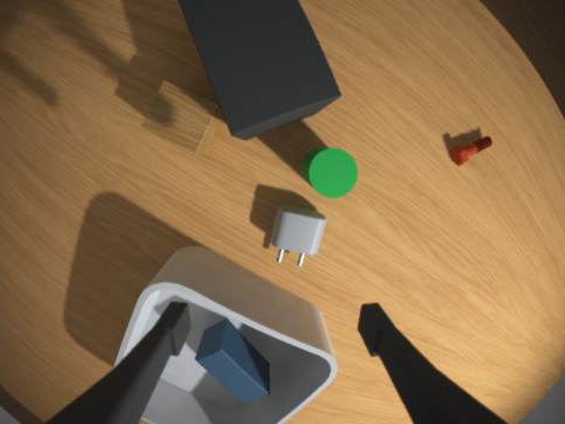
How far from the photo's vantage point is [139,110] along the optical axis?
210 mm

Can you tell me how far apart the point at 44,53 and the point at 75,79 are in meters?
0.076

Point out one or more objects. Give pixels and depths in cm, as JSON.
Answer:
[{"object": "charger", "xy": [297, 231], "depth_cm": 21.8}, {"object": "block", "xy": [184, 118], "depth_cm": 17.3}, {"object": "cylinder", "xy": [330, 171], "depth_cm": 18.4}, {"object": "box", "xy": [260, 63], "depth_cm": 12.6}, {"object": "bin", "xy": [250, 305], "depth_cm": 19.9}, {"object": "bolt", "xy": [463, 153], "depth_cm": 21.7}]

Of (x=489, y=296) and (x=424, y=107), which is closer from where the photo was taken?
(x=424, y=107)

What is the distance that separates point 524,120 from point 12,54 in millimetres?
664

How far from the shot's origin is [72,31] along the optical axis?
0.180 metres

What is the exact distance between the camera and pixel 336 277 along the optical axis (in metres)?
0.259

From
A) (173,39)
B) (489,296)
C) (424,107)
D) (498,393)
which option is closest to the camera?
(173,39)

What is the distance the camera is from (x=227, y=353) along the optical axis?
21.7cm

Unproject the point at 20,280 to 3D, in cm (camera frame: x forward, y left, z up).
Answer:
(24.4, 37.6, -10.1)

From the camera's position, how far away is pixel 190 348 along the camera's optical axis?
269 mm

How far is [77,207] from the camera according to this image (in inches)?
8.95

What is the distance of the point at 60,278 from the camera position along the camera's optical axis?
0.806 ft

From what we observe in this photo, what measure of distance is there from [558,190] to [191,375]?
59.0cm

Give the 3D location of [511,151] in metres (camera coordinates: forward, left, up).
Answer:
(0.237, -0.280, 0.073)

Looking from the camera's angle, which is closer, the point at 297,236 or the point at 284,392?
the point at 297,236

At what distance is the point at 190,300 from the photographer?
0.834 feet

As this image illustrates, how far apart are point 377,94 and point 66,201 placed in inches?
13.23
